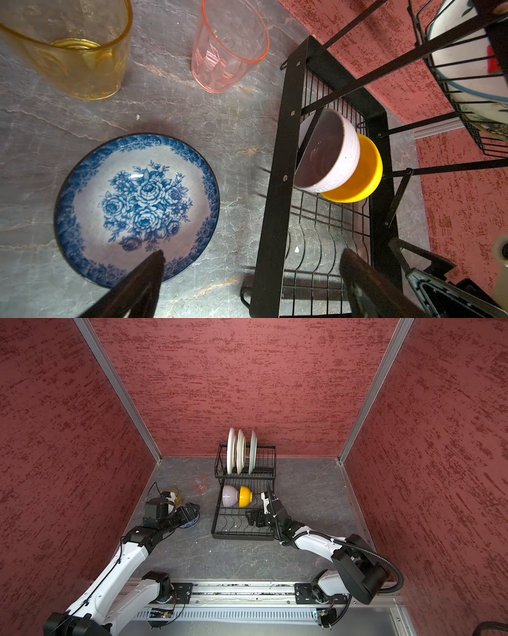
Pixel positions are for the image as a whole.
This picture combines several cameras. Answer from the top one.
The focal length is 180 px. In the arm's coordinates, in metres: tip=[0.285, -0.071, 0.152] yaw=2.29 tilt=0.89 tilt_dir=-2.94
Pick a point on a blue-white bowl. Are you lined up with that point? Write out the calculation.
Blue-white bowl: pixel (138, 209)
Where the gripper would land, going straight down: (199, 240)
Error right in the image ≈ -0.053 m
Error up in the image ≈ 0.026 m
Image right, in the arm's axes = (cos(yaw), sin(yaw)) = (cos(2.29), sin(2.29)) = (-0.659, 0.752)
Image up, in the arm's axes = (-sin(yaw), cos(yaw)) = (-0.752, -0.659)
Move = error right × image right + error up × image up = -0.053 × (-0.659, 0.752) + 0.026 × (-0.752, -0.659) = (0.015, -0.057) m
New position = tip + move = (0.285, -0.071) + (0.015, -0.057) = (0.300, -0.128) m
Distance to move = √(0.015² + (-0.057)²) = 0.059 m
Lined up (within 0.02 m)? 0.059 ≥ 0.02, so no
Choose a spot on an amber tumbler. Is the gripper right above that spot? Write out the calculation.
Amber tumbler: pixel (71, 54)
Where the gripper would land, going straight down: (199, 240)
Error right in the image ≈ -0.103 m
Error up in the image ≈ 0.116 m
Image right, in the arm's axes = (cos(yaw), sin(yaw)) = (cos(2.29), sin(2.29)) = (-0.659, 0.752)
Image up, in the arm's axes = (-sin(yaw), cos(yaw)) = (-0.752, -0.659)
Move = error right × image right + error up × image up = -0.103 × (-0.659, 0.752) + 0.116 × (-0.752, -0.659) = (-0.019, -0.154) m
New position = tip + move = (0.285, -0.071) + (-0.019, -0.154) = (0.266, -0.225) m
Distance to move = √((-0.019)² + (-0.154)²) = 0.155 m
Lined up (within 0.02 m)? 0.155 ≥ 0.02, so no
